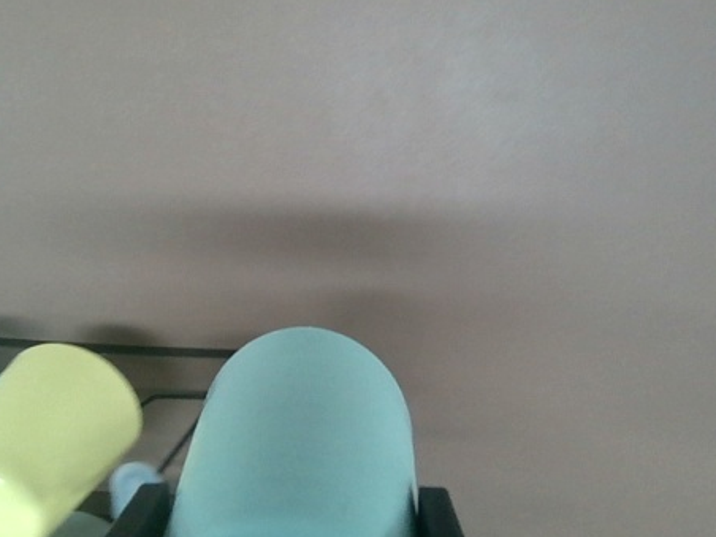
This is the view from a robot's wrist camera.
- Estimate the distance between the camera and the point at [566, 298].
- approximately 37.8 cm
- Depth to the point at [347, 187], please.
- approximately 37.2 cm
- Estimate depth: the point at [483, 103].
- approximately 35.9 cm
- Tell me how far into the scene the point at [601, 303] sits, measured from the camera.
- approximately 37.7 cm
